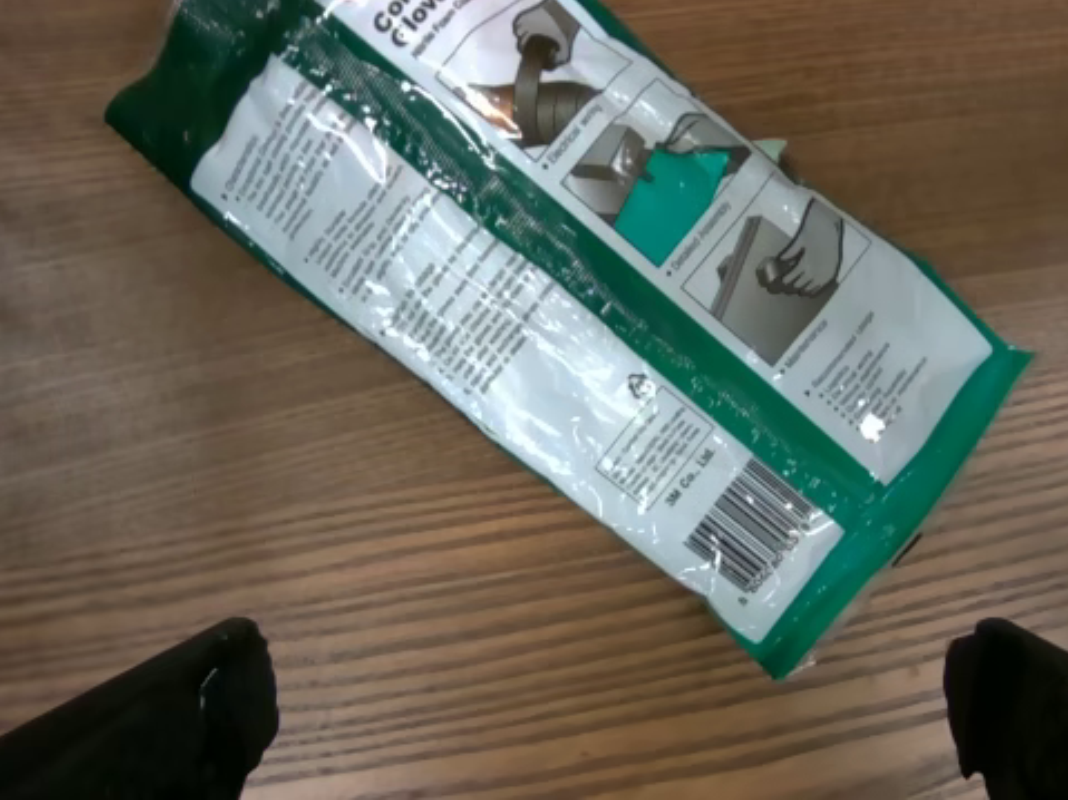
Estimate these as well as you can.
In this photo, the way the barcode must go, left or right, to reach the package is left.
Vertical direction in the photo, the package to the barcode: down.
